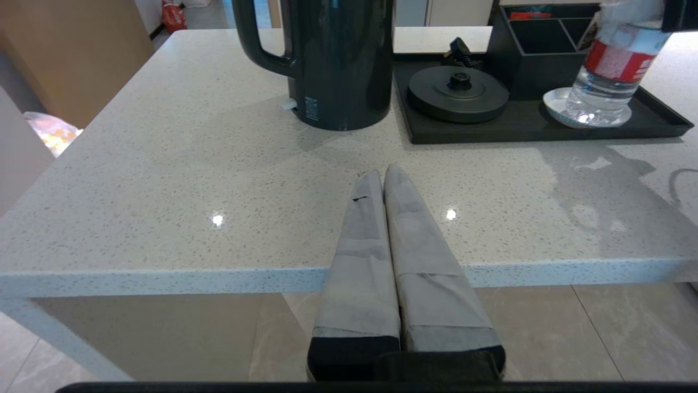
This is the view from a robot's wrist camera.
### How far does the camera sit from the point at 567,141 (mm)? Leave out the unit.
447

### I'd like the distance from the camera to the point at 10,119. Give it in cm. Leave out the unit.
136.5

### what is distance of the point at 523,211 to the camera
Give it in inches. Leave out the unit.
14.1

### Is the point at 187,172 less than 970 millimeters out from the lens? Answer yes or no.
yes

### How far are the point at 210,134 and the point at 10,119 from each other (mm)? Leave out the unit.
1484

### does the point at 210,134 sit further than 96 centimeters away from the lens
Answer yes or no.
no

